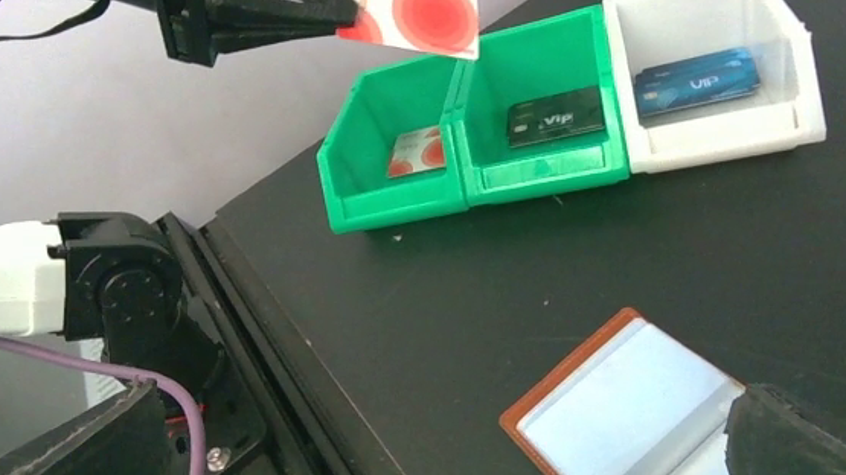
Fingertips: closer than 0.14 meters to the card at (418, 12)? no
